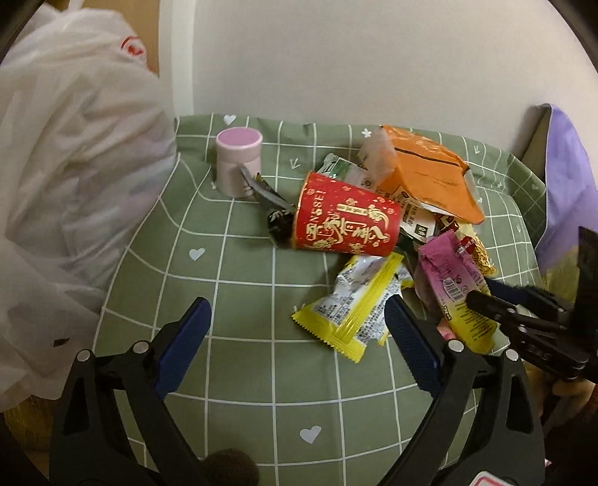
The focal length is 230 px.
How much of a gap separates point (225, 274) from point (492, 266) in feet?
0.97

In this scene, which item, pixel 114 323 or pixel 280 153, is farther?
pixel 280 153

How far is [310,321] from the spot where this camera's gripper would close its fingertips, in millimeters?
43

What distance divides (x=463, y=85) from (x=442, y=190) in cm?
20.6

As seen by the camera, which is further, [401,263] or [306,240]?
[401,263]

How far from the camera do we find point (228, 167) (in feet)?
0.74

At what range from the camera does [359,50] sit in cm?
20.1

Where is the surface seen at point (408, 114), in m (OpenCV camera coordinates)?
(0.162, -0.179, 0.267)

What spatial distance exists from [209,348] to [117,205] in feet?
0.40

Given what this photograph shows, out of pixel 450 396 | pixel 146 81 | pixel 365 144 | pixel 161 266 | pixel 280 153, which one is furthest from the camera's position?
pixel 280 153

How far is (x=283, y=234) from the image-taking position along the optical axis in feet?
0.69

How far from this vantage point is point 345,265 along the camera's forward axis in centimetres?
20.1

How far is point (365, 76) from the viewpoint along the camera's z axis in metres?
0.23

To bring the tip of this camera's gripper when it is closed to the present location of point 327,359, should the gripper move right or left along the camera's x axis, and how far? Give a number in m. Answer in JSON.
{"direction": "right", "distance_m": 0.024}

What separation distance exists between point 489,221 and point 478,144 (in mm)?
127

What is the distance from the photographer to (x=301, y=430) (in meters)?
0.12

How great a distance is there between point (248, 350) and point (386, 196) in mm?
178

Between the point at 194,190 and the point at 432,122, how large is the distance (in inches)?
13.47

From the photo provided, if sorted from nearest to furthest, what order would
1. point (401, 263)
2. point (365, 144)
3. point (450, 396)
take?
1. point (450, 396)
2. point (401, 263)
3. point (365, 144)

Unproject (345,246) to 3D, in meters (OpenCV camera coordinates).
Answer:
(0.040, 0.006, 0.183)

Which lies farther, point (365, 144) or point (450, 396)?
point (365, 144)

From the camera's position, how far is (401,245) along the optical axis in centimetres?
22.3

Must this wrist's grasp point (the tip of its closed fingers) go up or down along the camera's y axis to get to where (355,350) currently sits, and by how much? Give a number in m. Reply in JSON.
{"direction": "down", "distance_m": 0.042}

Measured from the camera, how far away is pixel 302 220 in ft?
0.58

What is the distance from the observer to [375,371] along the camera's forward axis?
154 mm

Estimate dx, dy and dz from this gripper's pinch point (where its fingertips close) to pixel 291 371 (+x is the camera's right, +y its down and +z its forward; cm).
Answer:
(-0.3, 6.1, 1.8)

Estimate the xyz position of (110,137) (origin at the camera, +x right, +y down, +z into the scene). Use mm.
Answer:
(-107, -59, 91)
